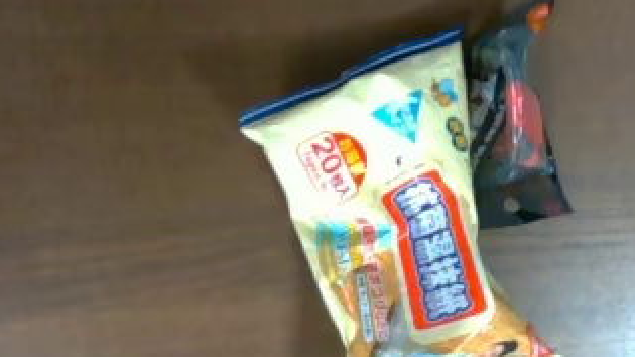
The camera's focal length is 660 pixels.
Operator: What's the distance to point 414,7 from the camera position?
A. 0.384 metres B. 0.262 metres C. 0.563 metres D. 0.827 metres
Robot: A. 0.384 metres
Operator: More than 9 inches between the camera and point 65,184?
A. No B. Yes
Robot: B. Yes
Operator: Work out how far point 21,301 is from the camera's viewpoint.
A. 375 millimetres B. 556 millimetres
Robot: A. 375 millimetres
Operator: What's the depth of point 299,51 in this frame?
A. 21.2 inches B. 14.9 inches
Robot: B. 14.9 inches
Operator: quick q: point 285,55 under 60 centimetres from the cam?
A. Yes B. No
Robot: A. Yes
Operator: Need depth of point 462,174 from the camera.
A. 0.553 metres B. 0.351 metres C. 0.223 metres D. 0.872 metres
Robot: B. 0.351 metres
